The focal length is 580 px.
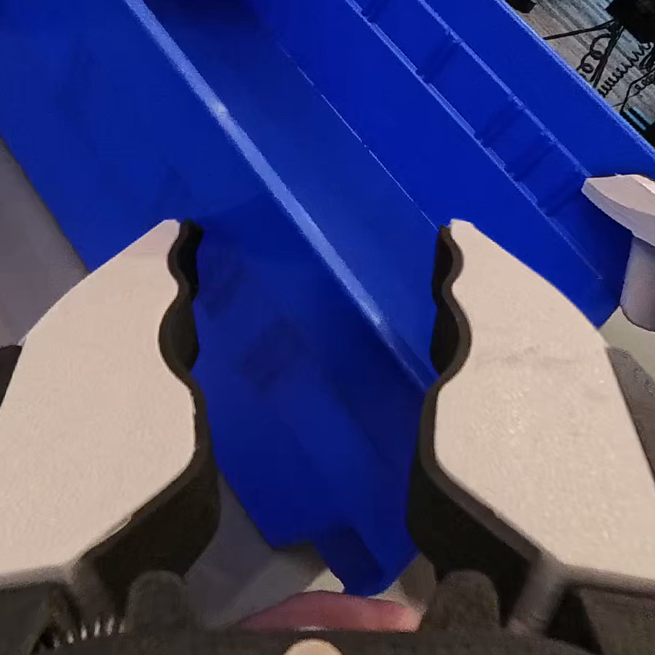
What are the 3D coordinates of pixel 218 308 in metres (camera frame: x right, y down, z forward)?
(-0.027, -0.006, 0.145)

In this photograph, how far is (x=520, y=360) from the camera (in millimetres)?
89

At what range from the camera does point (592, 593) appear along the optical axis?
2.47 inches

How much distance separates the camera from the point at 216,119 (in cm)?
11.7

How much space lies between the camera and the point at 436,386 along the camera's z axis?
0.278 ft

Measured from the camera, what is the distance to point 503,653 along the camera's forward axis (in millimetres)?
54

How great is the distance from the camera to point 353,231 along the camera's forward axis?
28.1cm

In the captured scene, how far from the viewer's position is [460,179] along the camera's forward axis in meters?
0.299

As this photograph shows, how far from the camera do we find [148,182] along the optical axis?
5.74 inches

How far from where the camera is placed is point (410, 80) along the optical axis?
0.295 metres
